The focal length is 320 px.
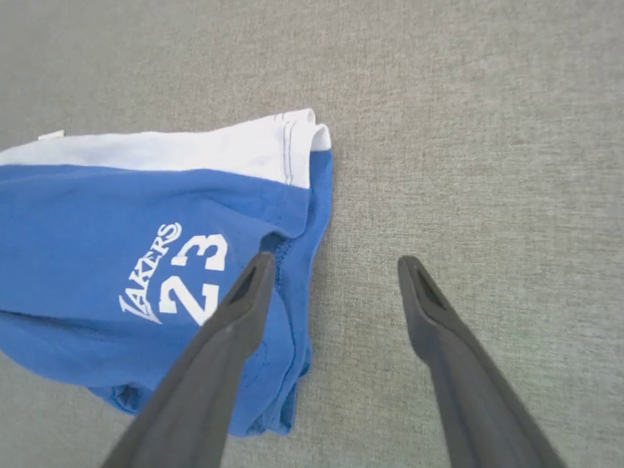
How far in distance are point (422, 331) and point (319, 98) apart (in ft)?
0.40

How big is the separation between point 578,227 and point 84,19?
35.7 cm

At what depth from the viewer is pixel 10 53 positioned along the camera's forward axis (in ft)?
0.95

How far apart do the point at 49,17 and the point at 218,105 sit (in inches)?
9.32

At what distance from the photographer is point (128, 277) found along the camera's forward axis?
0.16 metres

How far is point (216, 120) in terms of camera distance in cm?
17.9

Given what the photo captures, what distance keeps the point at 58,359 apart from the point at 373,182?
0.596ft

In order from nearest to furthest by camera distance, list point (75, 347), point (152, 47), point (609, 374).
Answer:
point (609, 374)
point (75, 347)
point (152, 47)

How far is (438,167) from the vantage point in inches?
5.25

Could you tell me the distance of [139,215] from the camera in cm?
17.3

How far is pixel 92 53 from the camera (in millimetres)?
235

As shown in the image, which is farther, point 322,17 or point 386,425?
point 322,17

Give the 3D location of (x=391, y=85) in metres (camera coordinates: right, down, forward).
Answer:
(0.037, -0.069, 0.147)

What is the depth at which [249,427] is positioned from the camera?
0.443 ft

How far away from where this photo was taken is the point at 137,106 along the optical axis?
204 millimetres

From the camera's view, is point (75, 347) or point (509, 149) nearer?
point (509, 149)

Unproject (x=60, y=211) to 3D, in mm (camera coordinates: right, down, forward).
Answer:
(-147, -13, 189)

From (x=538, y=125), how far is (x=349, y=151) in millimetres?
77

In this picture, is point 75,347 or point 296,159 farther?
point 75,347

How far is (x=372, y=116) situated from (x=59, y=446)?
0.27 metres

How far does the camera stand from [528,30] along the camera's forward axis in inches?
5.12

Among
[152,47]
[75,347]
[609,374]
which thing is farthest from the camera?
[152,47]

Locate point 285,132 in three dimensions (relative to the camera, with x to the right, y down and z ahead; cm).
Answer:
(-1.2, -4.5, 14.4)
